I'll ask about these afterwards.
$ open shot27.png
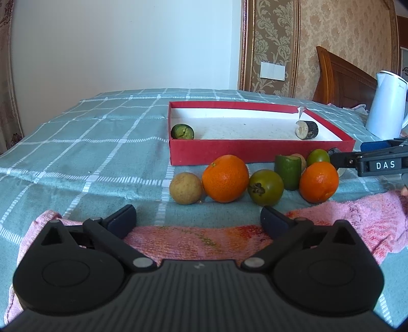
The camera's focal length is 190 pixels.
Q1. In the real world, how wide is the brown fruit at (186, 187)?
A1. 2.9 cm

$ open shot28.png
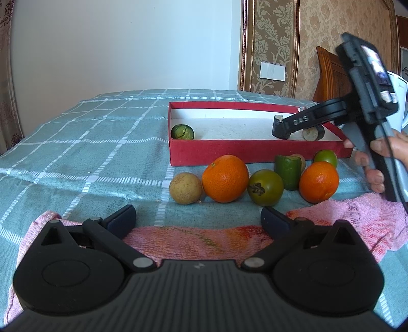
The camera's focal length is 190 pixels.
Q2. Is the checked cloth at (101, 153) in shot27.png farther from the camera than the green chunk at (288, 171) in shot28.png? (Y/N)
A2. Y

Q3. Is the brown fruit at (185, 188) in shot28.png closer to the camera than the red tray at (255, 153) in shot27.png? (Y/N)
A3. Y

